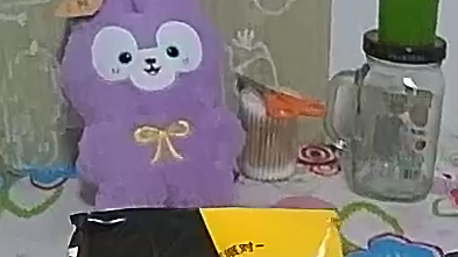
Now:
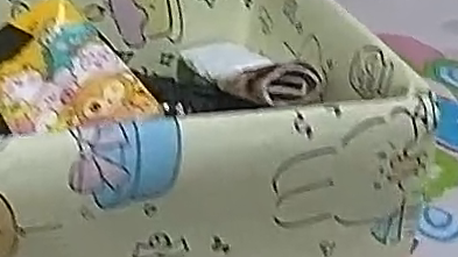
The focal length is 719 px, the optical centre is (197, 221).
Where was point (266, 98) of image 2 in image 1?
out of view
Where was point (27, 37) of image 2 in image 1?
out of view
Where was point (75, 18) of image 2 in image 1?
out of view
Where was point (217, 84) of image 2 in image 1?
out of view
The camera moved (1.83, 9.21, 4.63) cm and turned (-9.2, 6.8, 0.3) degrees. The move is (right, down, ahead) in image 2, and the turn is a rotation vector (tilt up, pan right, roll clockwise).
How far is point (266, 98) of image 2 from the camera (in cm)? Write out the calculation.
Match in image 1: out of view, so can't triangulate
Depth by eye ≈ 24.0 cm
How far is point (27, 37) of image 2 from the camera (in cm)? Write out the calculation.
Match in image 1: out of view, so can't triangulate
Depth by eye ≈ 26.1 cm
